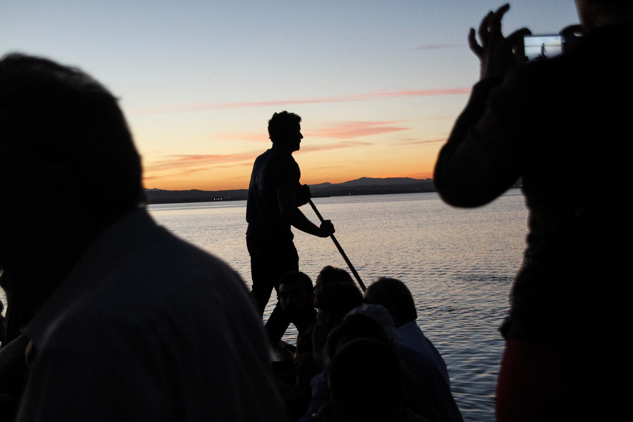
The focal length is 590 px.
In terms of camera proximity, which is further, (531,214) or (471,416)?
(471,416)

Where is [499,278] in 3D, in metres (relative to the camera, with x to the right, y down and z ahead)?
(4.84, 1.78, 15.60)

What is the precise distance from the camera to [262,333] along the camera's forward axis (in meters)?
1.30

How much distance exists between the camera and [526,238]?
1.45m

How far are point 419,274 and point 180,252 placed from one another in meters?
16.0

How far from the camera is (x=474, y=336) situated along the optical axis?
348 inches

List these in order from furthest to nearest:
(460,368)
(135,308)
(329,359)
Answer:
(460,368) → (329,359) → (135,308)

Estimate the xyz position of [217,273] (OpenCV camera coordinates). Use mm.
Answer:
(-198, 126, 1189)

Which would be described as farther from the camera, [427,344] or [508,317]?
[427,344]

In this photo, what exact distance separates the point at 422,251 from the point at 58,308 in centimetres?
2337

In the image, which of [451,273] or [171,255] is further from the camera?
[451,273]

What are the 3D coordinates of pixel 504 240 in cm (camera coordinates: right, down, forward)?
(871, 137, 2747)

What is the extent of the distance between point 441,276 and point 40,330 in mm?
15706

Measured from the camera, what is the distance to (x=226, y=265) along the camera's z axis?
1.28 meters

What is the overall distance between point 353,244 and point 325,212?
153 feet

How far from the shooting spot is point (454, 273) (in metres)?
16.8

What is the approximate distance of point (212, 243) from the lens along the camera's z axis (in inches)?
1230

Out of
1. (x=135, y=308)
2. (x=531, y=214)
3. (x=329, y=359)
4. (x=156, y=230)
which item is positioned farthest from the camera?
(x=329, y=359)

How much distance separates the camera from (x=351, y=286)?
12.6 feet

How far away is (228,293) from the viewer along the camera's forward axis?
1.19m

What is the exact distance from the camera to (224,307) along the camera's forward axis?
1153 mm

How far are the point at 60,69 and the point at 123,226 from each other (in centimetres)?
32

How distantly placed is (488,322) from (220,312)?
9490mm
